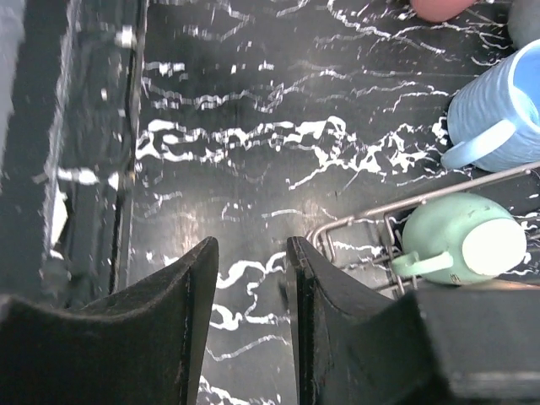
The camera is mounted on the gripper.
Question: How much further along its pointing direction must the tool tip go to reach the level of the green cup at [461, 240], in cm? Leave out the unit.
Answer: 5.7

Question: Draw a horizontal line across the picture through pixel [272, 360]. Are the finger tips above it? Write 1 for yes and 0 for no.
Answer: 1

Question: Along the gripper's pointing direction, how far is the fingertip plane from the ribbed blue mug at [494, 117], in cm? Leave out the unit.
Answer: 15.3

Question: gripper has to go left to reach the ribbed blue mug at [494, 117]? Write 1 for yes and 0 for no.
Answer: 0

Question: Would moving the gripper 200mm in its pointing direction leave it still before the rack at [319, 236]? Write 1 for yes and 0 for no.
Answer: 0

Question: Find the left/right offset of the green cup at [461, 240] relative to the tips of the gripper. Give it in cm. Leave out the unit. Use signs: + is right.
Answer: +15.7

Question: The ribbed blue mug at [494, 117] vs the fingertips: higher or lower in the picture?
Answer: higher

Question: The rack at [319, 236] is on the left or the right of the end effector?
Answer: right

